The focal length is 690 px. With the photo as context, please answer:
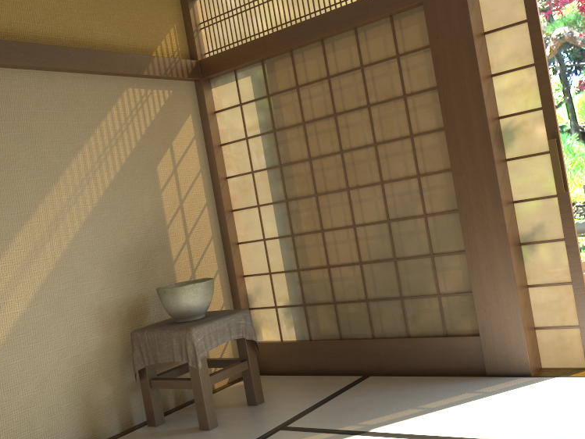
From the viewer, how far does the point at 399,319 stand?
14.7 feet

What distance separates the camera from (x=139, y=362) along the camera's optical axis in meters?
4.13

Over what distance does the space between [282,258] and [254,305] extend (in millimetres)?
466

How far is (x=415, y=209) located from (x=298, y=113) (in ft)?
3.51

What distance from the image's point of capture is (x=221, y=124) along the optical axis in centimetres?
517

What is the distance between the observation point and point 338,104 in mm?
4576

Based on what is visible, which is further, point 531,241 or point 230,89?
point 230,89

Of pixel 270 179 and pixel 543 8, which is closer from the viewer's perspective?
pixel 270 179

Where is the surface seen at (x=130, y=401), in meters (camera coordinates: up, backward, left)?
(-1.14, -4.28, 1.01)

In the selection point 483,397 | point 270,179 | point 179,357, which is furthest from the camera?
point 270,179

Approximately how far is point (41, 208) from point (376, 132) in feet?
6.89

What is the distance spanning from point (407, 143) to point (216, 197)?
155cm

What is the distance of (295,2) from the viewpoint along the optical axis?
4.68 meters

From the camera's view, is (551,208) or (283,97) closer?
(551,208)

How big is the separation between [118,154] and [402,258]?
6.39 feet

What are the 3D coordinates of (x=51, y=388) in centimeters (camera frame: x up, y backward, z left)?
(-95, -384, 136)

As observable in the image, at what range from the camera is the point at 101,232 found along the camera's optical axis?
4.28 meters

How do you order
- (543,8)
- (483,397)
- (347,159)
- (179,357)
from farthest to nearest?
(543,8) → (347,159) → (179,357) → (483,397)

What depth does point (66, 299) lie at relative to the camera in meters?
4.00

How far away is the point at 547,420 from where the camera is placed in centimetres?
320

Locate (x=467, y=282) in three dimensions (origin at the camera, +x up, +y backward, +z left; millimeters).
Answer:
(-378, -4203, -1050)

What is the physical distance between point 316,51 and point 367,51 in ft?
1.25

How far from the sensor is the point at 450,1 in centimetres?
398
